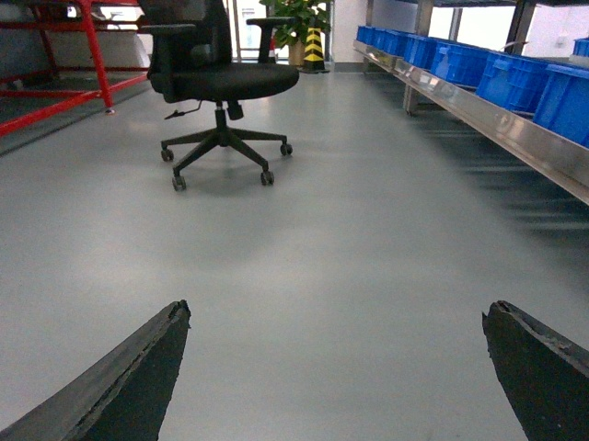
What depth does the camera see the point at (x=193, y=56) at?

162 cm.

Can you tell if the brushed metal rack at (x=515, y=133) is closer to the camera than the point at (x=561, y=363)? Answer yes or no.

No.

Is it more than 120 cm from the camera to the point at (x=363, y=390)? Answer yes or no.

No.

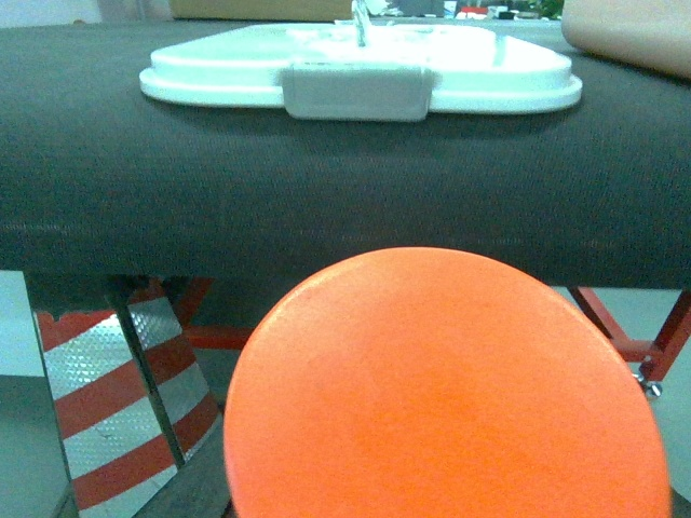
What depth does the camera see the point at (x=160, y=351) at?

60 cm.

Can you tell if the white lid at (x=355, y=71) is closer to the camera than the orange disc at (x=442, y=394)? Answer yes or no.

No.

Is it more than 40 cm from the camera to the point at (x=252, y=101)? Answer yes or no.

No.

